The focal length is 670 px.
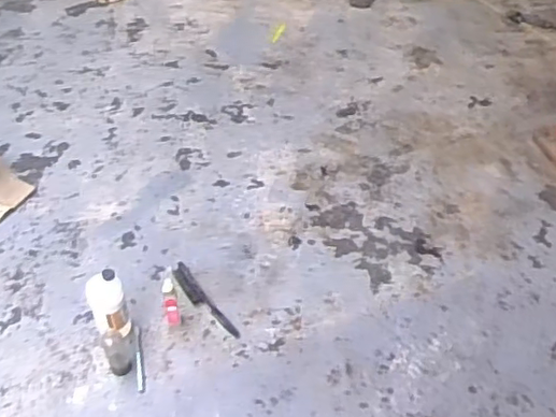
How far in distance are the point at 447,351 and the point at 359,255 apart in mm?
356

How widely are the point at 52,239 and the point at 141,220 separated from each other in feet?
0.824

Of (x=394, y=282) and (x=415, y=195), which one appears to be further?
(x=415, y=195)

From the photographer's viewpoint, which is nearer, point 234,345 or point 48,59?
point 234,345

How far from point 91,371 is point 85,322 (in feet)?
0.455

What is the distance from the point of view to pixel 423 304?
1.706m

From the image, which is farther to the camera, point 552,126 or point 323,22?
point 323,22

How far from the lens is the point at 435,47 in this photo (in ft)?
8.219

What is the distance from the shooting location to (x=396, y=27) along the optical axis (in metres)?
2.562

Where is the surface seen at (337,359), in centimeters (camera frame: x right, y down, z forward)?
(14.0, 36.0, 158.1)

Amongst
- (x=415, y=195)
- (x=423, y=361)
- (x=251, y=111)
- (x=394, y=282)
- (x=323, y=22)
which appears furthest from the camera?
(x=323, y=22)

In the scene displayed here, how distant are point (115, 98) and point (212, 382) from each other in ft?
3.693

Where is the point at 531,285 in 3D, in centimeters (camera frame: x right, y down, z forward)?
(65.8, 20.1, 174.9)

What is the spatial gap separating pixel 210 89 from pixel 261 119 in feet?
0.812

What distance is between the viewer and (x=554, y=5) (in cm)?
265.6

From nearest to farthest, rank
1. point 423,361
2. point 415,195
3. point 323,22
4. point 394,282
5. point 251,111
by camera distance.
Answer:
point 423,361 → point 394,282 → point 415,195 → point 251,111 → point 323,22

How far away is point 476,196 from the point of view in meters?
1.974

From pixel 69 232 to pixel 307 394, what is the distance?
82.2 centimetres

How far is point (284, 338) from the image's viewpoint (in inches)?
64.45

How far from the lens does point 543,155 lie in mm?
2093

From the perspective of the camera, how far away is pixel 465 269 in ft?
5.840

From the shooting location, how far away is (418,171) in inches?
79.71

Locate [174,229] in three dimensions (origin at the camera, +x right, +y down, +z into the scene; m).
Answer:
(-0.293, 0.060, 1.891)
